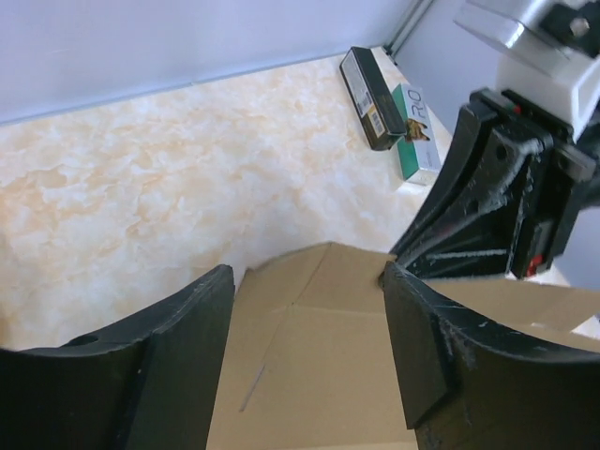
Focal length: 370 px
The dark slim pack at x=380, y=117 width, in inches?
roughly 2.4 in
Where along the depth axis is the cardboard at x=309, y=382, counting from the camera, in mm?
roughly 294 mm
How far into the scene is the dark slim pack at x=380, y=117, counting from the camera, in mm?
roughly 585 mm
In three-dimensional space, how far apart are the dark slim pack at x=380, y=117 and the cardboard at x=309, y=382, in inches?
roughly 17.0 in
